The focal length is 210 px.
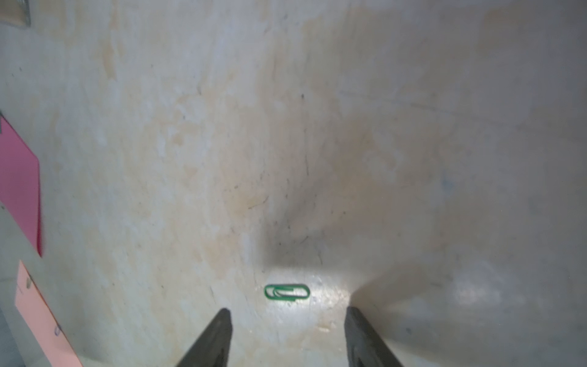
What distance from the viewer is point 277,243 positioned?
10.3cm

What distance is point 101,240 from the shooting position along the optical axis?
18.6 centimetres

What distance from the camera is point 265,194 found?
0.331 ft

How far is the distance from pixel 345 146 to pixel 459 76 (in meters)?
0.038

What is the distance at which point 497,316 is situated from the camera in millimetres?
70

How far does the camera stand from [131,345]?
0.671ft

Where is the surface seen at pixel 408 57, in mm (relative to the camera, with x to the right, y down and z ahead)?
(39, -42, 67)

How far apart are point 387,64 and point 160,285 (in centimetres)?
19.3

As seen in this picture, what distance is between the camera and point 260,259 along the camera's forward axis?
0.110 meters

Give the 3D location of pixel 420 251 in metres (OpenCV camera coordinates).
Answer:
(0.048, 0.019, 0.076)

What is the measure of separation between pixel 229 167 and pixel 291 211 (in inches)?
1.58

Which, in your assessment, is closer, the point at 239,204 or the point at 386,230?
the point at 386,230

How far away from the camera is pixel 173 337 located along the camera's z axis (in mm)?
166

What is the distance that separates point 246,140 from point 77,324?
34.8 cm

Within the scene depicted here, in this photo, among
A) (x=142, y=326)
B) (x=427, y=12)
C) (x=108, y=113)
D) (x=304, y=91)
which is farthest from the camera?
(x=142, y=326)

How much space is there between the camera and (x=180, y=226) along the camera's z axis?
0.134 meters

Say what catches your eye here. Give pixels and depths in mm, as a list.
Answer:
- green clip [287,292]: 107 mm

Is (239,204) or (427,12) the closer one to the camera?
(427,12)
